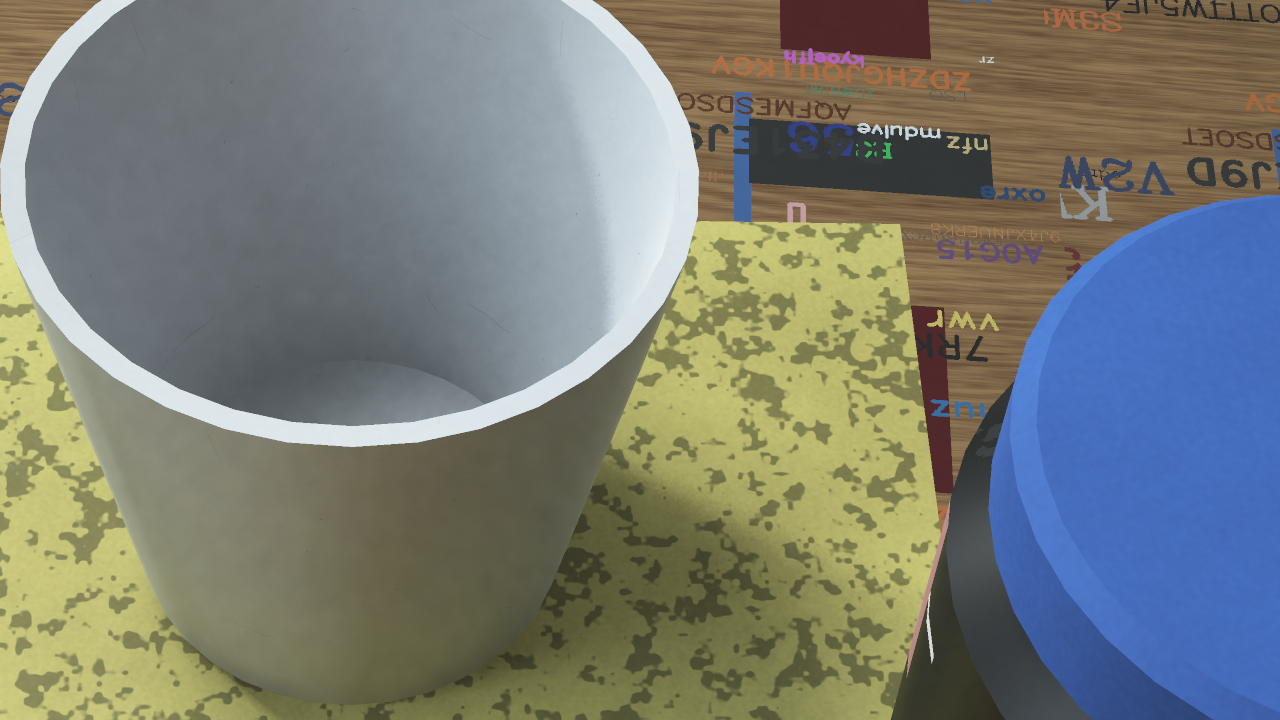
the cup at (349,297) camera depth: 440 millimeters
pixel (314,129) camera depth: 418 millimeters
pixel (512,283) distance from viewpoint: 428 millimeters
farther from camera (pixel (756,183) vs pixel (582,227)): Pixel (756,183)
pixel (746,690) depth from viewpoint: 422 millimeters
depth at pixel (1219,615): 249 millimeters
